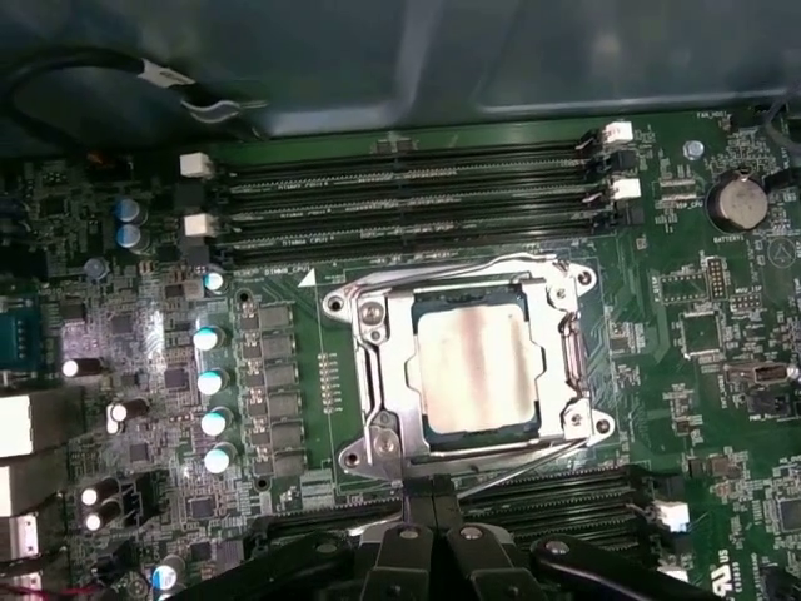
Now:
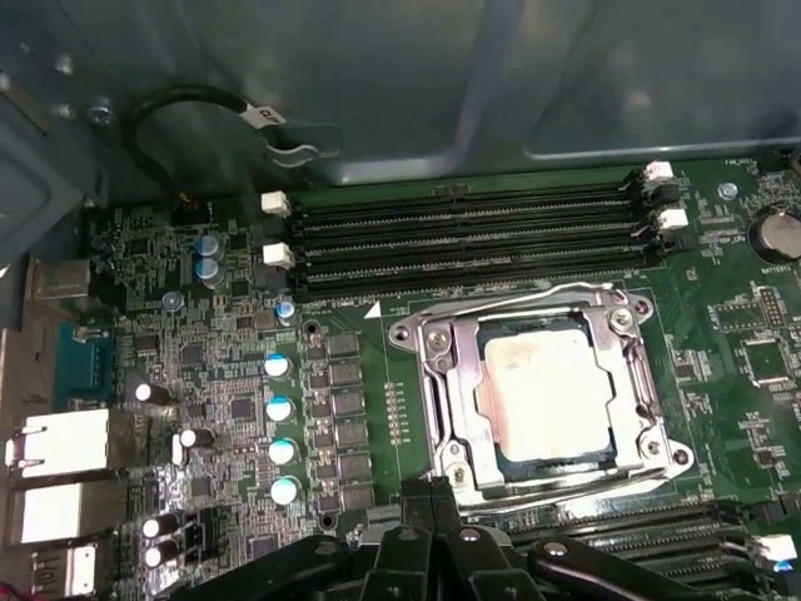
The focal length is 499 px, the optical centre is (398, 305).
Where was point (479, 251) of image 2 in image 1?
[421, 216]
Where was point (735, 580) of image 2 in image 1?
[635, 535]
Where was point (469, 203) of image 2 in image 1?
[412, 162]
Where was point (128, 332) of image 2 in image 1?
[52, 300]
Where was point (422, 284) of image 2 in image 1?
[359, 251]
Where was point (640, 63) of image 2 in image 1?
[599, 22]
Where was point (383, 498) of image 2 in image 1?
[315, 463]
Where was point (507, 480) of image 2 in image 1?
[432, 449]
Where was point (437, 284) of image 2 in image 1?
[375, 251]
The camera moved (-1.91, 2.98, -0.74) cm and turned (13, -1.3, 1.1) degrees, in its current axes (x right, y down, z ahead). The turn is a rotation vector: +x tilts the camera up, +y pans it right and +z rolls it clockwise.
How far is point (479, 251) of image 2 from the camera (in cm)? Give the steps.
Match in image 1: (421, 216)
Lens distortion: small
With the camera's turn undone = (421, 216) rotated by (-13, 1.3, -1.1) degrees = (431, 330)
Disparity in y = 330 - 251 = 79 px
Pixels from centre = 330 - 305 = 25 px
Depth = (focal length * move down - pixels from centre * move ahead) / disparity = (499 * 2.98 - 25 * (-0.74)) / 79 = (1487.02 - (-18.5)) / 79 = 1505.52 / 79 = 19.1 cm
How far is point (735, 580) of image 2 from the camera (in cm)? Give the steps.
Match in image 1: (635, 535)
Lens distortion: small
With the camera's turn undone = (635, 535) rotated by (-13, 1.3, -1.1) degrees = (692, 690)
Disparity in y = 690 - 580 = 110 px
Pixels from centre = 690 - 305 = 385 px
Depth = (focal length * move down - pixels from centre * move ahead) / disparity = (499 * 2.98 - 385 * (-0.74)) / 110 = (1487.02 - (-284.9)) / 110 = 1771.92 / 110 = 16.1 cm
